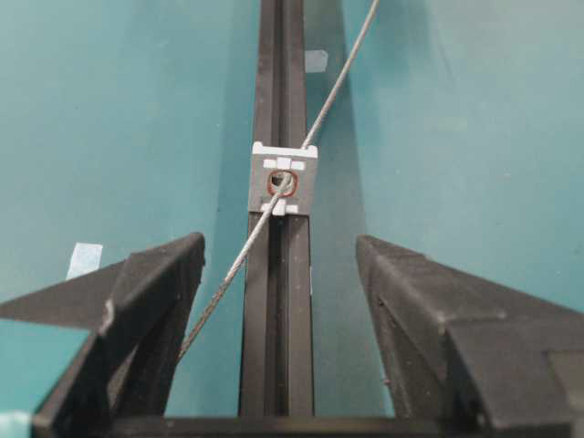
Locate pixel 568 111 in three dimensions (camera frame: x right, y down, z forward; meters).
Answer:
(0.140, -0.058, 0.297)

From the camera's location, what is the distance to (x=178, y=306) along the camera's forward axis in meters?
0.131

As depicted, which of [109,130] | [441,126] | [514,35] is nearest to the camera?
[109,130]

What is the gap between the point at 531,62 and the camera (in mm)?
321

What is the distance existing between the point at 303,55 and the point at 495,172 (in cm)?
10.0

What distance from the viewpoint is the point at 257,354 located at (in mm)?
159

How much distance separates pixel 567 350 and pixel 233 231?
0.166 metres

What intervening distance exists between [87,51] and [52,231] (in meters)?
0.112

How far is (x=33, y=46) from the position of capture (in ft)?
0.951

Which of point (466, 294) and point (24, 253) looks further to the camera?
point (24, 253)

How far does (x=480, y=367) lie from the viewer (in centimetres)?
7.3

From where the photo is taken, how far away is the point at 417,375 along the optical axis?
0.366ft

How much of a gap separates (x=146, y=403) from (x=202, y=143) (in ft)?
0.520

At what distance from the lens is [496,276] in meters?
0.229

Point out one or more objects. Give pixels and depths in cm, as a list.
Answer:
- small silvery square metal fitting [284, 178]: 17.7 cm

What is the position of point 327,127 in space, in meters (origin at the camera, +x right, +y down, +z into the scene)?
(0.018, -0.046, 0.274)

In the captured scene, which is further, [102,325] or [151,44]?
[151,44]

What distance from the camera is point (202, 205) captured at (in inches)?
9.32
